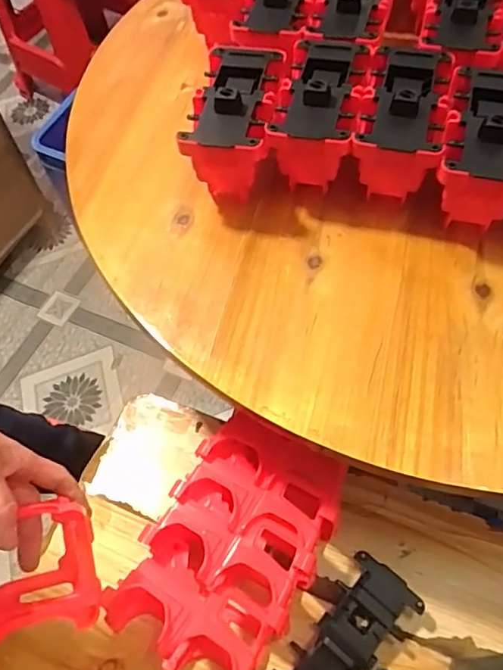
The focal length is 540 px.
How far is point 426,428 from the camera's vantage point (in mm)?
436

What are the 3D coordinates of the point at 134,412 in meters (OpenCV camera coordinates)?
(-0.137, 0.091, 0.642)

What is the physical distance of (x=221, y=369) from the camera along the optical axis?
46.7 centimetres

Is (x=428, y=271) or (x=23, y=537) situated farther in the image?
(x=428, y=271)

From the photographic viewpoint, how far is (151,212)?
0.575 m

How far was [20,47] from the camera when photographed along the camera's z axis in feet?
5.316

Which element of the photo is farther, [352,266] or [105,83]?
[105,83]

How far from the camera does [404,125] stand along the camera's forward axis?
1.600 feet

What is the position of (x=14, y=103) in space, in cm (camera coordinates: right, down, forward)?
(-76.9, -75.4, 177.5)

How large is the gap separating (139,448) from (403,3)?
2.144 feet

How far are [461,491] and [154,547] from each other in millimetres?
287

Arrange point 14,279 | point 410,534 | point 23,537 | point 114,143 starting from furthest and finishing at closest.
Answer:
point 14,279, point 114,143, point 410,534, point 23,537

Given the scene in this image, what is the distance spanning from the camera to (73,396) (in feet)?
4.083

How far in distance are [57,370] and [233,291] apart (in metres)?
0.887

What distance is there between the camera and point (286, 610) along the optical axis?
18.11 inches

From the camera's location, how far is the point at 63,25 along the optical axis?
1.452 meters

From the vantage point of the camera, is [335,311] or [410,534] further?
[410,534]

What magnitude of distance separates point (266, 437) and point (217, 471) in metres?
0.058

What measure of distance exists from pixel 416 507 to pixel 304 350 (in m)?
0.236

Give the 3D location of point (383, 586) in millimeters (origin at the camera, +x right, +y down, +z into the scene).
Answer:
(125, 237, 510)

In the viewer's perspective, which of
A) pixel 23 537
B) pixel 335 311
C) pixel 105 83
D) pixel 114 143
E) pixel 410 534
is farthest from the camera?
pixel 105 83

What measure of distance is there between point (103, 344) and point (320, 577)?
906 mm

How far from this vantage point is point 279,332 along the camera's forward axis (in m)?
0.483
